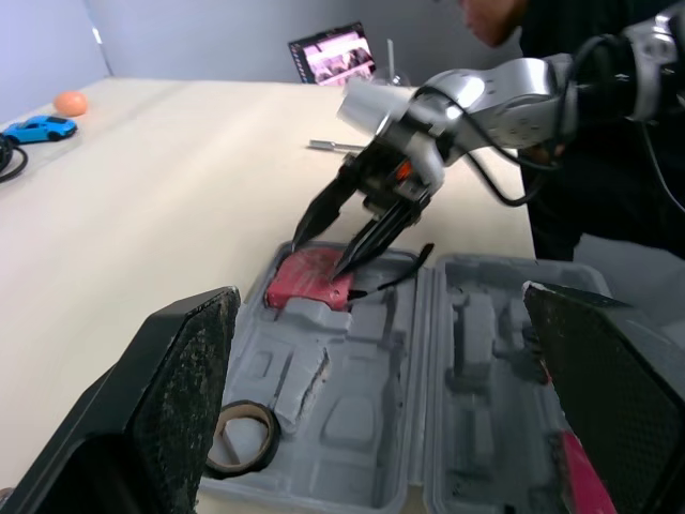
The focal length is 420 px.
[INFO] point <584, 390> distance to camera (metres): 0.079
[INFO] sensor-to-point <618, 332> distance (metres): 0.069
[INFO] camera-to-point <413, 97> distance (metres): 0.307
[INFO] point <377, 257> distance from viewpoint (metres): 0.306
